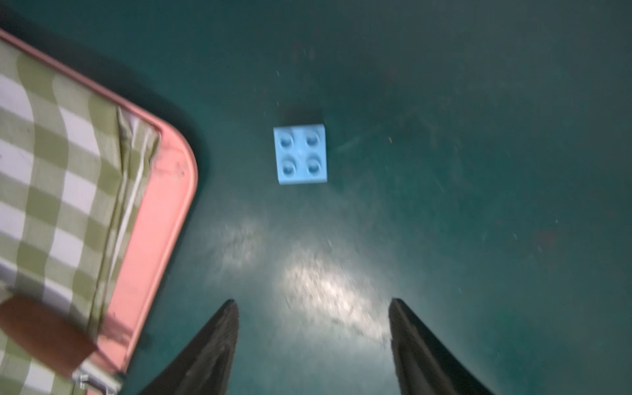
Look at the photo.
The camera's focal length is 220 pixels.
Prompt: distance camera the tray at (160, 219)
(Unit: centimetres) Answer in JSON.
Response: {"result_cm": 16.7}

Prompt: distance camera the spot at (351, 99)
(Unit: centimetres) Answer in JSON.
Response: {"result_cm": 14.7}

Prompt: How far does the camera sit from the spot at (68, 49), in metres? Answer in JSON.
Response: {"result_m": 0.151}

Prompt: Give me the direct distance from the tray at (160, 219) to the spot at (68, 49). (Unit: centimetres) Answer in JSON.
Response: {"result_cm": 12.3}

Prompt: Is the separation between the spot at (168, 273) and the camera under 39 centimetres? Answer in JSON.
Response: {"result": true}

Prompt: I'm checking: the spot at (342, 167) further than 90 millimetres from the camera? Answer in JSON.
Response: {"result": true}

